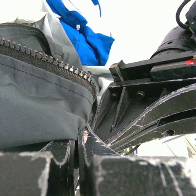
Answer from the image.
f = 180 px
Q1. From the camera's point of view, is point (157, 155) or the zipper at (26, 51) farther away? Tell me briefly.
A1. It's point (157, 155).

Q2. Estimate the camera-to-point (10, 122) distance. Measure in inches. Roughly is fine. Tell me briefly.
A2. 4 inches.

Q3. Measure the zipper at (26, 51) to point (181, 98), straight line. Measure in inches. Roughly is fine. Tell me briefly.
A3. Just about 5 inches.

